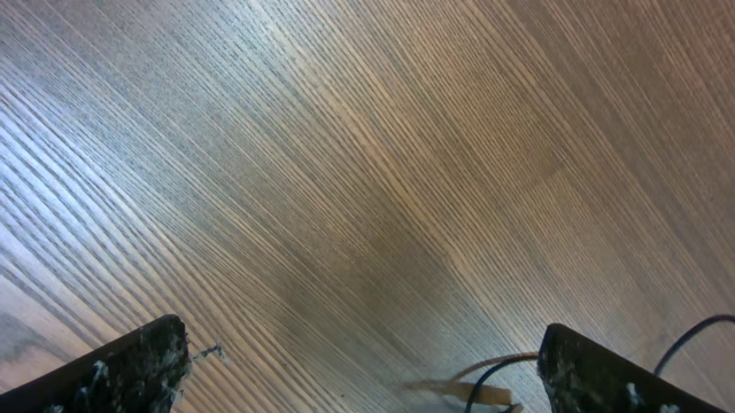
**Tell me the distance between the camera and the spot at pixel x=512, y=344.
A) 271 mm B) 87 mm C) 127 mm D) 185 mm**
A)

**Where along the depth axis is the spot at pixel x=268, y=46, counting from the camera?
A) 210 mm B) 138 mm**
A)

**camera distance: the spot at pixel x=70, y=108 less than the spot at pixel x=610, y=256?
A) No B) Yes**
B)

